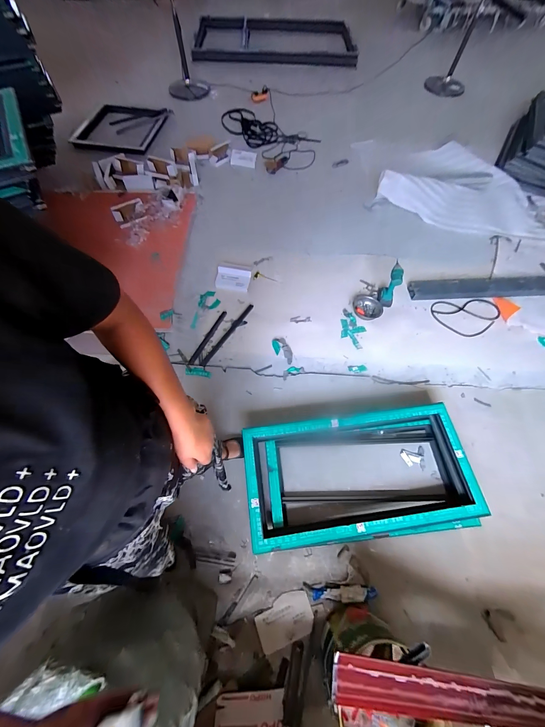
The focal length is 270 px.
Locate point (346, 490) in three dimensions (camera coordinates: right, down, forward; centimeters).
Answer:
(35.0, 59.2, 132.2)

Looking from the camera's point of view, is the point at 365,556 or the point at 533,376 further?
the point at 533,376

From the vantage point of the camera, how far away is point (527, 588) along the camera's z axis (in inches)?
47.85

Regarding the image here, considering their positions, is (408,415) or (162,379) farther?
(408,415)

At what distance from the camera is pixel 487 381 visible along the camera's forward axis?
1593 millimetres

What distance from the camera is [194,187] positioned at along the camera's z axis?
214.7 centimetres

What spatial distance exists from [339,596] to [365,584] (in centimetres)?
12.2

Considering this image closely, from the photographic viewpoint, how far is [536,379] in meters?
1.610

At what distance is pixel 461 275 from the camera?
2041mm

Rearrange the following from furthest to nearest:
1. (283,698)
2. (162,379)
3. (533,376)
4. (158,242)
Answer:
(158,242), (533,376), (283,698), (162,379)

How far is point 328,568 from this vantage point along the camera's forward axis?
1208 millimetres

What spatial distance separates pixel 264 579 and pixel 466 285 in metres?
2.029

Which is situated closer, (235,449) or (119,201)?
(235,449)

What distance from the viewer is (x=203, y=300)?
168.1 cm

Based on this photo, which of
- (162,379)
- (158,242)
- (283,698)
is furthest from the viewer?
(158,242)

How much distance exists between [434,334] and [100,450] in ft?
6.193

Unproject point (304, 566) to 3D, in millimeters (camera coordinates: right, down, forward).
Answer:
(137, 860, 1204)

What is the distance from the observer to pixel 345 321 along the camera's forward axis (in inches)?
66.40

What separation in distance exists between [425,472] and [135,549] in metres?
1.356

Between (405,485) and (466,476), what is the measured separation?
0.867 ft

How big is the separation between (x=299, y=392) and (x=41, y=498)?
4.431 ft

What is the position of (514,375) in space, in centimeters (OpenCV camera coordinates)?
(139.3, 5.9, 160.5)

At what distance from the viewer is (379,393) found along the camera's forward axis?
1546 mm
